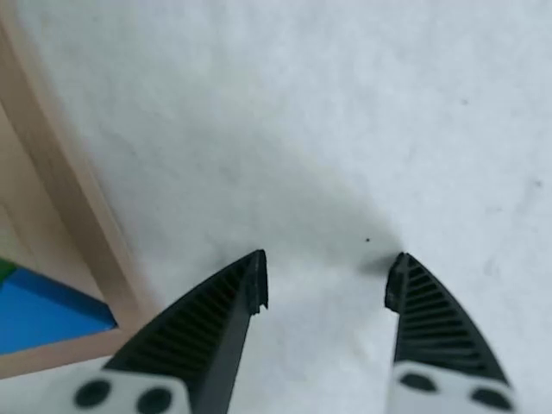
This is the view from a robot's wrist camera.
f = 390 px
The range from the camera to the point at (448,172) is 11.8cm.
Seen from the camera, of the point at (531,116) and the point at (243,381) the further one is the point at (243,381).
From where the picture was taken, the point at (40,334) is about 13.2cm away.
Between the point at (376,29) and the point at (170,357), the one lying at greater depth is the point at (376,29).
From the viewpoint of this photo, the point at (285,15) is 10.1cm away.
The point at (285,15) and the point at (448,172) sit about 6.5cm from each other.
